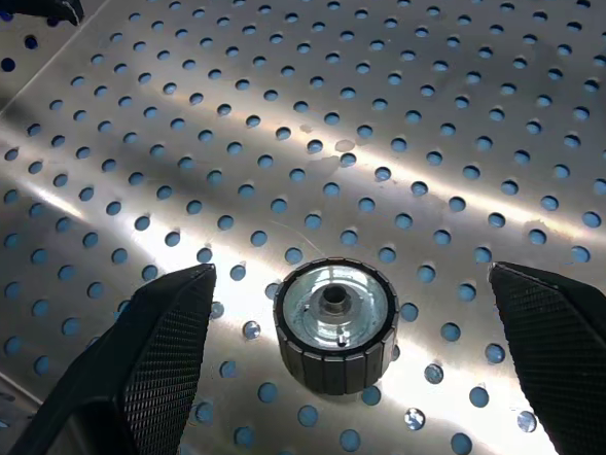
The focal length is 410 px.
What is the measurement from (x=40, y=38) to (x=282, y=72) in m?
0.132

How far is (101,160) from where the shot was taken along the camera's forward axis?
0.196 m

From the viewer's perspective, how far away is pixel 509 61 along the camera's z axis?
0.685 ft

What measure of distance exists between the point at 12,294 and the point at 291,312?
133 mm

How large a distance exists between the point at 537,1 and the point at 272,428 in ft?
0.848

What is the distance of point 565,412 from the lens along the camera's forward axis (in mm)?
74

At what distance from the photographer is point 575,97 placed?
197 millimetres

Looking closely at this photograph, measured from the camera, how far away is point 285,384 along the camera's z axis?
0.497ft

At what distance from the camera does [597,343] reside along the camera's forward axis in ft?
0.214

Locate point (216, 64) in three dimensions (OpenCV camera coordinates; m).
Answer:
(-0.046, -0.087, 0.216)

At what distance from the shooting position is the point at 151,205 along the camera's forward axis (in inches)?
7.28

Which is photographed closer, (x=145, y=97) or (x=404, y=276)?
(x=404, y=276)

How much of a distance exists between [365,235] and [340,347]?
0.217 feet

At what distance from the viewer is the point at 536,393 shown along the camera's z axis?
3.36 inches

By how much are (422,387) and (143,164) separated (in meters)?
0.157

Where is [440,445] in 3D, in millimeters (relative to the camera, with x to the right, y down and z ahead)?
(48, 76, 139)

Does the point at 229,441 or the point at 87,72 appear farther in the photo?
the point at 87,72

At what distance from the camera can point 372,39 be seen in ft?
0.718

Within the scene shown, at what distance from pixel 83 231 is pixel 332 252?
11.3 cm

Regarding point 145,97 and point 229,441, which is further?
point 145,97

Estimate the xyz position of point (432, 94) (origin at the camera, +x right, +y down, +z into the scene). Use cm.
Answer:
(6.5, -6.7, 20.3)
